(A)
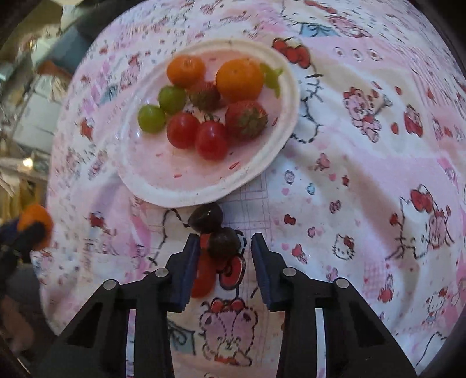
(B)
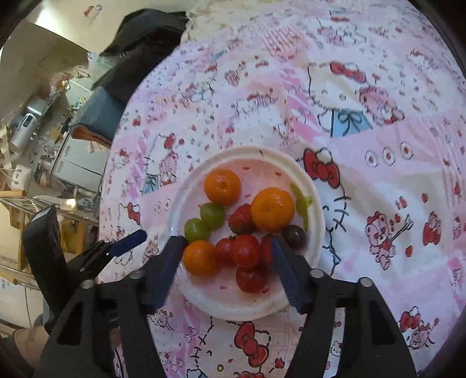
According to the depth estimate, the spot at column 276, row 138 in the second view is 0.20 m from the camera.
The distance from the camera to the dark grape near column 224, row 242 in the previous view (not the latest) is 0.13 m.
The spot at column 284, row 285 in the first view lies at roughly 0.07 m from the camera.
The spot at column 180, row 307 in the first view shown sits 0.06 m from the camera.
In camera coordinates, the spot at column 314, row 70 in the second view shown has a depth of 0.19 m.
